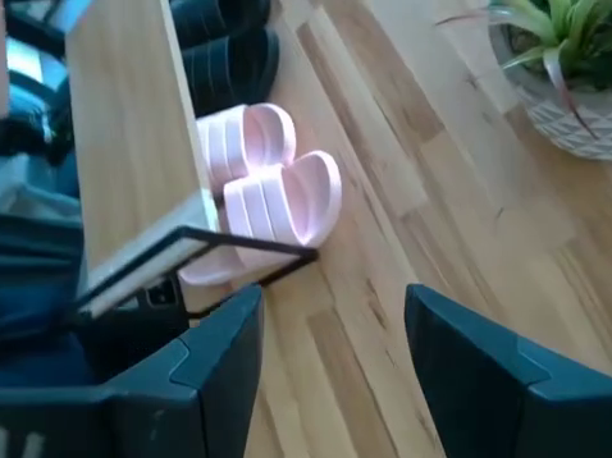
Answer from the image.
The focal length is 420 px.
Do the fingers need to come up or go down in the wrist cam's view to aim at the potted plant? up
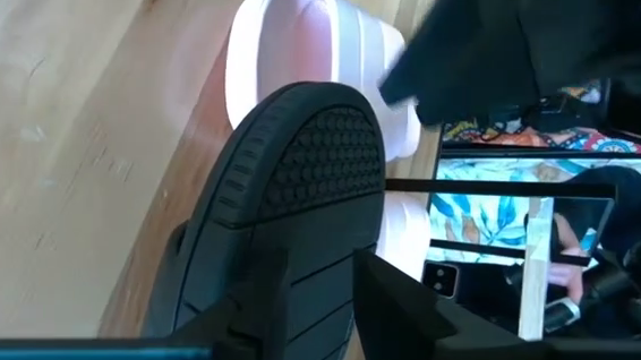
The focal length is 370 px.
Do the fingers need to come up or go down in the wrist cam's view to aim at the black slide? up
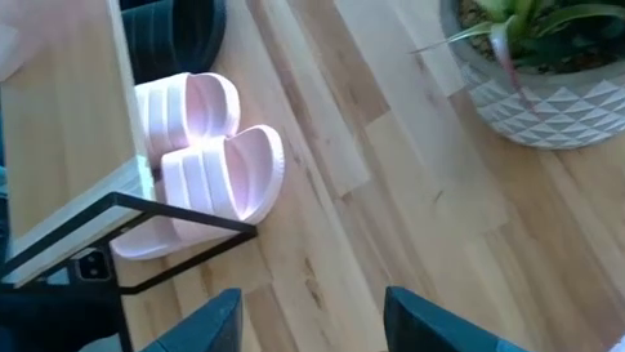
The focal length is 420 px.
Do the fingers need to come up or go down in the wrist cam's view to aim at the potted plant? up
